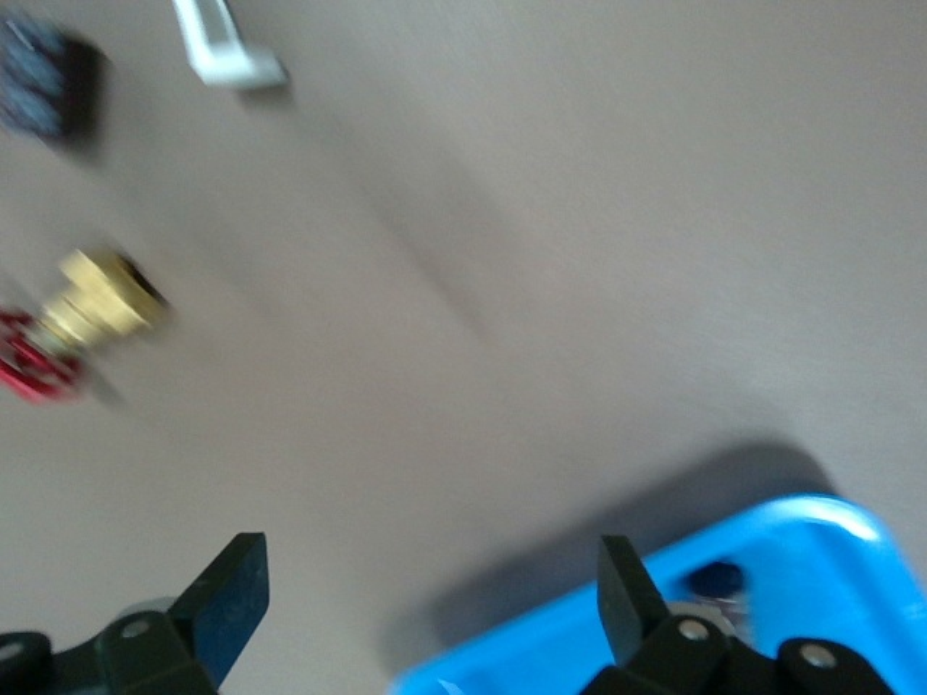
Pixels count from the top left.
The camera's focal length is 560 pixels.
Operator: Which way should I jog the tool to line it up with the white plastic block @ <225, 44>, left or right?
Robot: Left
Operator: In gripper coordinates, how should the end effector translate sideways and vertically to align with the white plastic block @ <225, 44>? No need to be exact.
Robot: 9 cm left, 18 cm up
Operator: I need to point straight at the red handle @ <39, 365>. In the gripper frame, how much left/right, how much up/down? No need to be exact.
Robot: 20 cm left, 5 cm up
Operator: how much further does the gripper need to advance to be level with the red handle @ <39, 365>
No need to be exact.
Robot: 11 cm
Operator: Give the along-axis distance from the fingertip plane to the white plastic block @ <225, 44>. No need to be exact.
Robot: 8 cm
